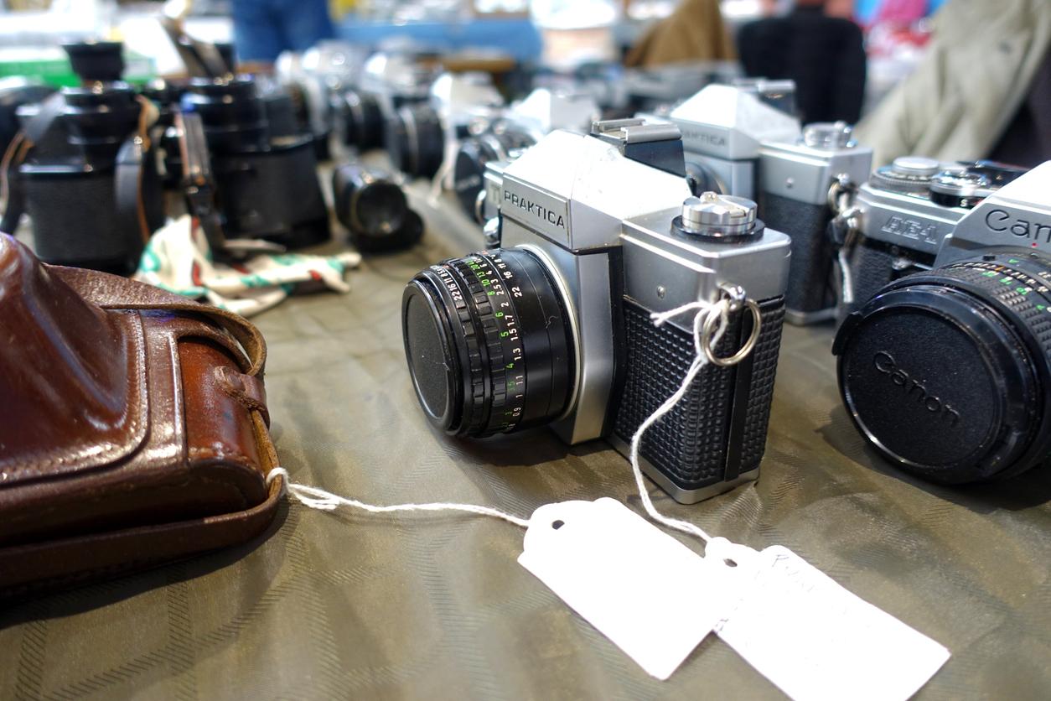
### Roughly how far is the black lens cap @ 936,381 from the vintage slr camera @ 603,306 in the actual scene?
approx. 9.6 cm

### Determine whether the black lens cap @ 936,381 is located at a distance greater than 10 cm from the camera. Return a boolean.
true

### Could you estimate how far the vintage slr camera @ 603,306 is from the camera?
approx. 26.1 cm

### which of the surface at 871,265 and the second white price tag @ 629,578 does the camera see from farther away
the surface at 871,265

